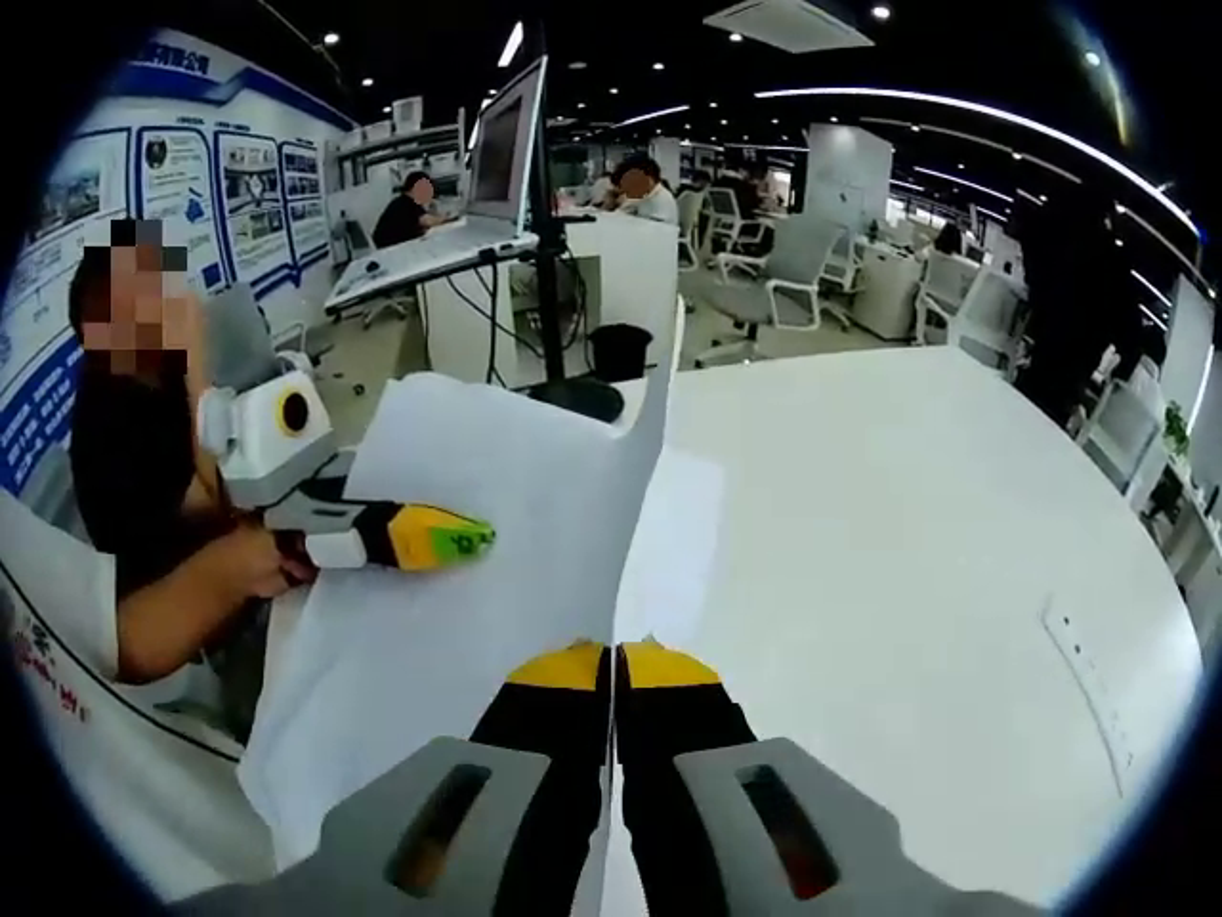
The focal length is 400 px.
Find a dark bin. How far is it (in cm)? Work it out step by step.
Location: (621, 344)
Opposite edges: (592, 354), (646, 354)
Size in pixels = 646 - 592 = 54 px
Physical size ~ 24.8 cm
Distance = focal length * physical size / size in pixels = 400 * 24.8 / 54 = 183.7 cm
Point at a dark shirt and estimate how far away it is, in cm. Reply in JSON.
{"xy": [396, 228], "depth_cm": 249.0}
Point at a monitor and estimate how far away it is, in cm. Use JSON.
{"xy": [506, 125], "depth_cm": 39.5}
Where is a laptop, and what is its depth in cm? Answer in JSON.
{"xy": [493, 224], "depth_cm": 47.4}
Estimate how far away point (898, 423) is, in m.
0.382
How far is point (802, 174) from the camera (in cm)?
420.8
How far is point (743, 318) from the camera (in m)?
1.691
